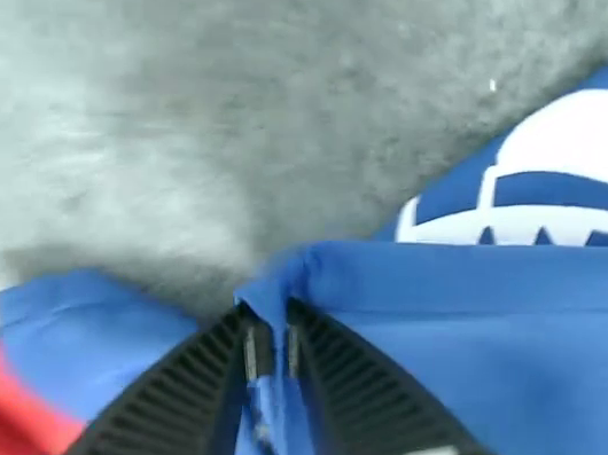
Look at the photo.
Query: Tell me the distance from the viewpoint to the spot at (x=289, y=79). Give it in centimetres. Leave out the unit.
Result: 14.0
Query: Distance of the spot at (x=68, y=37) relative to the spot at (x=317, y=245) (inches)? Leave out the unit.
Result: 3.4
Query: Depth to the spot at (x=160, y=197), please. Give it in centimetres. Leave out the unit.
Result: 15.4
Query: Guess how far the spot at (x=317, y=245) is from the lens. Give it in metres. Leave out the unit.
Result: 0.150
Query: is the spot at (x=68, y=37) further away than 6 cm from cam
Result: yes
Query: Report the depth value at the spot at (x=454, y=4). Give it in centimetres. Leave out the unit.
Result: 13.2
